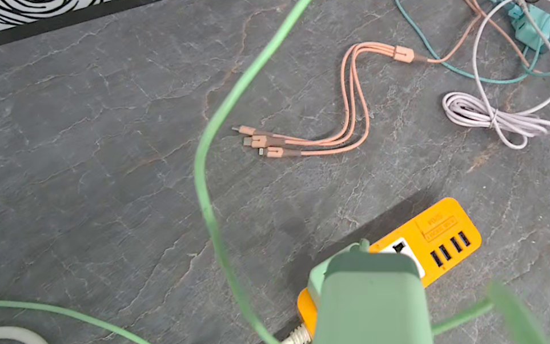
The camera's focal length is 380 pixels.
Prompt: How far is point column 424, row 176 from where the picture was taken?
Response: Roughly 356 mm from the viewpoint.

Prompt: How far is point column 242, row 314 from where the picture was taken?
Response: Roughly 321 mm from the viewpoint.

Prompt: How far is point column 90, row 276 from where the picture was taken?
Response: Roughly 342 mm from the viewpoint.

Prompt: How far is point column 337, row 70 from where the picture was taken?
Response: Roughly 413 mm from the viewpoint.

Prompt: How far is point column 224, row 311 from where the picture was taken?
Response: Roughly 323 mm from the viewpoint.

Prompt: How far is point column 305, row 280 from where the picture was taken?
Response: Roughly 327 mm from the viewpoint.

